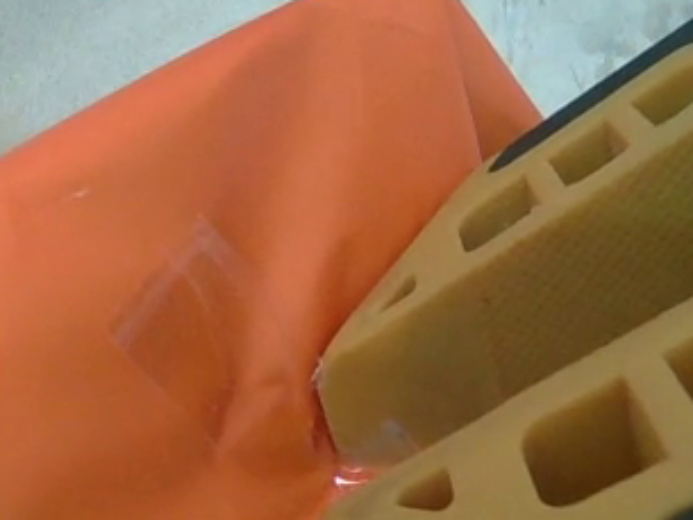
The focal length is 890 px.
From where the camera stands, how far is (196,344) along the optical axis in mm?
101

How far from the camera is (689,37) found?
0.376 ft

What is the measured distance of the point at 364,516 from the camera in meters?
0.080

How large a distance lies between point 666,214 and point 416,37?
45mm

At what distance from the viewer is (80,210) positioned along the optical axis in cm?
9.6

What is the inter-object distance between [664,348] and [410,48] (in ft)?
0.220

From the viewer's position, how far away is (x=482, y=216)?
111 mm

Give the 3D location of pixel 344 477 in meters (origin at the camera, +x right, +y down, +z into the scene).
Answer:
(0.000, 0.027, 0.110)

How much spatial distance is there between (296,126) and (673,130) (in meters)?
0.043

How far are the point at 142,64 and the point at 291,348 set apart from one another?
19.4 centimetres

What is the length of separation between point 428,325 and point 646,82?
1.51 inches

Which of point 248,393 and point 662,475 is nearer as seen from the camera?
point 662,475

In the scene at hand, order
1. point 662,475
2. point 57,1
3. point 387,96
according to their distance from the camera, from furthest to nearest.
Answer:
point 57,1 → point 387,96 → point 662,475

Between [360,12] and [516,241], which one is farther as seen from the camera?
[360,12]

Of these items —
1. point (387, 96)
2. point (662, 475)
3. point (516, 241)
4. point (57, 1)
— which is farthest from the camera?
point (57, 1)

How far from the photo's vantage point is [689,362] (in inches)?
2.85

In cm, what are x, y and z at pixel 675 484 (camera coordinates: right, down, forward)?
(2.2, 1.5, 6.2)

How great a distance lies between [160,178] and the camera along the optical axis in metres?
0.101

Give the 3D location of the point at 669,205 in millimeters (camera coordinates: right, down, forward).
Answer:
(34, -6, 100)

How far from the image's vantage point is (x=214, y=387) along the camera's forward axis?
0.102 meters

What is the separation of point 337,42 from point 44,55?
0.164 metres

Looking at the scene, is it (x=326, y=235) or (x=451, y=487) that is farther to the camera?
(x=326, y=235)

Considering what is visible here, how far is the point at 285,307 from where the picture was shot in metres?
0.106
